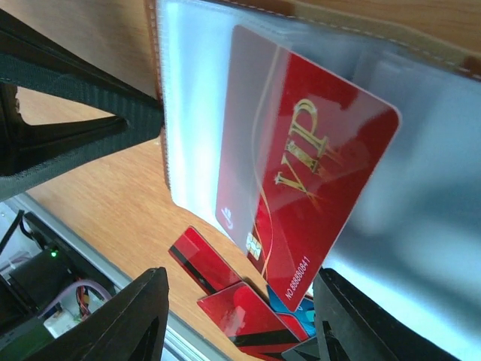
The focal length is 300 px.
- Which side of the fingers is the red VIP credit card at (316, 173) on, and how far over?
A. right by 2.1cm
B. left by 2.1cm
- A
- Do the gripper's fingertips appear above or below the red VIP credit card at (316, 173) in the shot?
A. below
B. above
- A
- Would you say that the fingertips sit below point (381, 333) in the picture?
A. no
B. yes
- A
